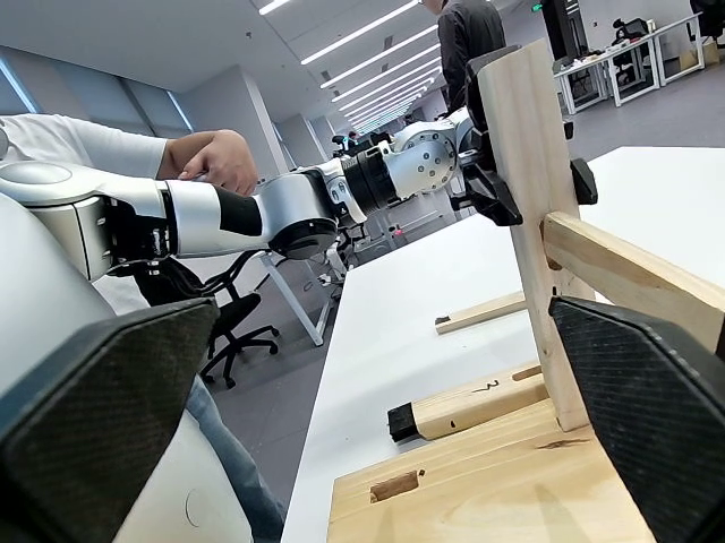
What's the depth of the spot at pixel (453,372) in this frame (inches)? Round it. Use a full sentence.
The distance from the camera to the spot at pixel (453,372) is 14 in.
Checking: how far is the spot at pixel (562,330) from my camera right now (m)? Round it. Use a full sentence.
Measured from the camera, the spot at pixel (562,330) is 0.09 m away.
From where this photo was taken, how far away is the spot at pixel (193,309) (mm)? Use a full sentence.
Measured from the camera, the spot at pixel (193,309) is 85 mm away.
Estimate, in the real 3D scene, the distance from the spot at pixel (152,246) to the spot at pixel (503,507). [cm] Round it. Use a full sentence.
The spot at pixel (503,507) lies at a distance from the spot at pixel (152,246) of about 31 cm.
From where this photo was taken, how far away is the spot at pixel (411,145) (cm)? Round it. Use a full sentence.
The spot at pixel (411,145) sits 33 cm from the camera.
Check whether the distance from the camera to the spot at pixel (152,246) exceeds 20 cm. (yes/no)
yes
